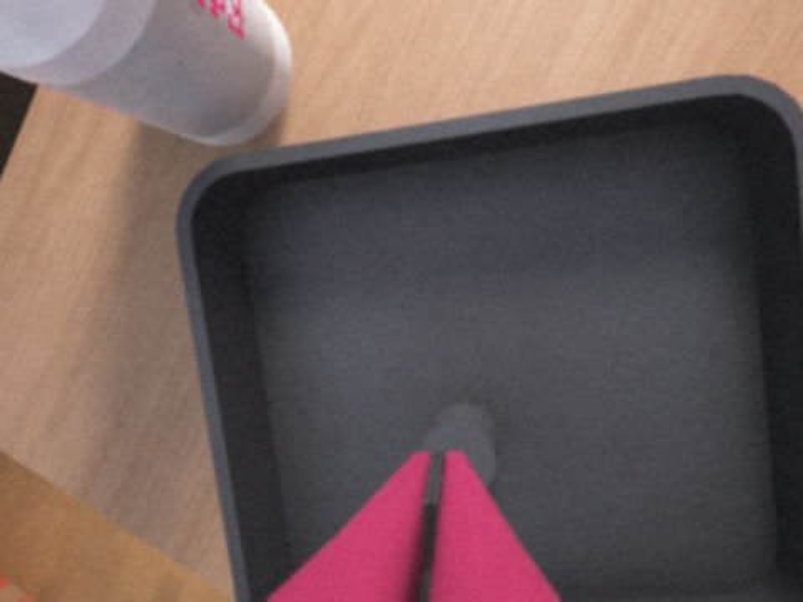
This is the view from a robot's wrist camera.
> In the direction the fingers point, how far is the tray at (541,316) ahead of the jaws (mm)? A rough figure will do.
Roughly 54 millimeters.
> How far left/right must the TCP travel to sit in line with the cap (mm)? A rough figure will do.
9 millimeters to the right.
> Gripper pointing at the surface at (511,208) with under 40 millimeters of offset from its axis? Reply YES or NO.
NO.
> How far ahead, along the approach direction, is the cap from the gripper fingers (mm)? A rough figure will do.
Roughly 31 millimeters.
> Would the surface at (260,56) remain out ahead of the end effector after it moves 17 millimeters forward? Reply YES or NO.
YES.
> How long is a straight line from the fingertips to the surface at (158,425) (mm)? A rough figure will do.
Roughly 152 millimeters.
> How far must you still advance to be level with the surface at (511,208) (mm)? A rough figure will do.
Roughly 55 millimeters.
> I'm the arm. In my wrist camera, how far is the tray above or below where I'm pointing (mm)? A rough figure will do.
43 millimeters up.
